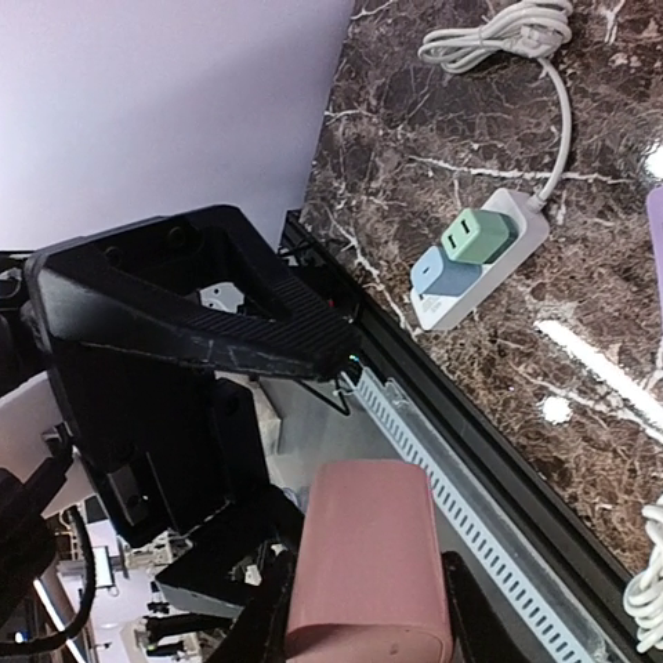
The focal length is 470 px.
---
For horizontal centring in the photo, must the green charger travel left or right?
left

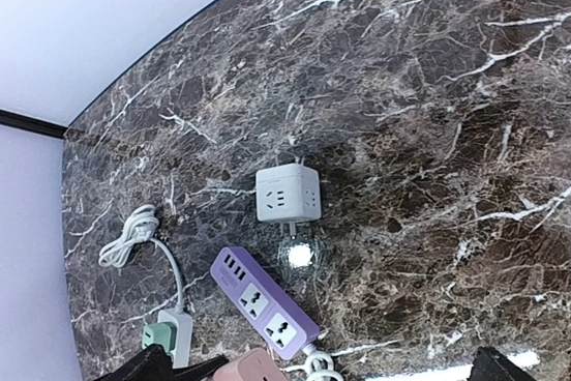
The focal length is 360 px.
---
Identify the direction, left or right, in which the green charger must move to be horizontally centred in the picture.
right

